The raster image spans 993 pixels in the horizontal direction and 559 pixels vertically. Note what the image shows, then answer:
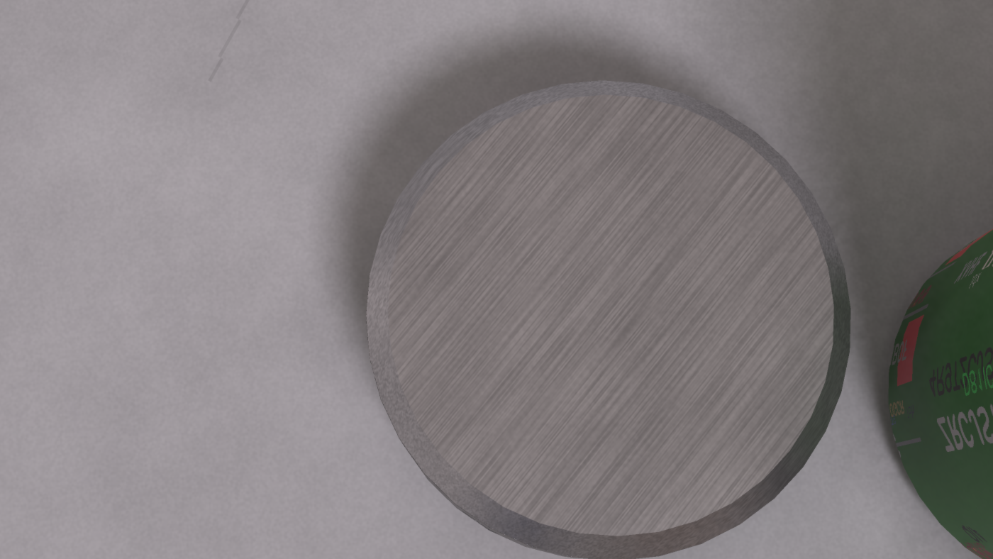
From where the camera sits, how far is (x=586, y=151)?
24.8 cm

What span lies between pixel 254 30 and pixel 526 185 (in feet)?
0.251

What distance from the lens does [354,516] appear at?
27.0 cm

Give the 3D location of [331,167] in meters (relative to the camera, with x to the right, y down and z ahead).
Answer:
(-0.033, -0.022, 0.283)

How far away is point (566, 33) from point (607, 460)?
9.6cm

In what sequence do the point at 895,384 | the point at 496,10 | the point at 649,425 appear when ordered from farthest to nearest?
1. the point at 496,10
2. the point at 895,384
3. the point at 649,425

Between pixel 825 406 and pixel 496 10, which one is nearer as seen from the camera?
pixel 825 406

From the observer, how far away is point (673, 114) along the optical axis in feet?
0.819

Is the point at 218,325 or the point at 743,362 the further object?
the point at 218,325

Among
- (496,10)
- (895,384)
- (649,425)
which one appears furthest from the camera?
(496,10)

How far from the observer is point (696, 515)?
0.237m

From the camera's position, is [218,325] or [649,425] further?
[218,325]

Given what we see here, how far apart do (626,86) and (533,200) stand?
0.028 metres

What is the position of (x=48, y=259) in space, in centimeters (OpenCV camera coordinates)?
(-8.8, -0.4, 27.8)

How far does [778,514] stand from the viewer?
272 millimetres

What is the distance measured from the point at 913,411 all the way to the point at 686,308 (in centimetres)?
4.8

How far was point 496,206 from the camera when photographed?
0.246 metres

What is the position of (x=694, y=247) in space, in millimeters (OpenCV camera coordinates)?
(34, -6, 245)

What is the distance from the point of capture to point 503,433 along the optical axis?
0.238m

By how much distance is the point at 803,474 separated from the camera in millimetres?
273

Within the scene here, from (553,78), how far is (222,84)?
0.220 ft

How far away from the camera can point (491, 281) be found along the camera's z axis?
243 millimetres

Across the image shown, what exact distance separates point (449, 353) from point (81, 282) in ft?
0.272
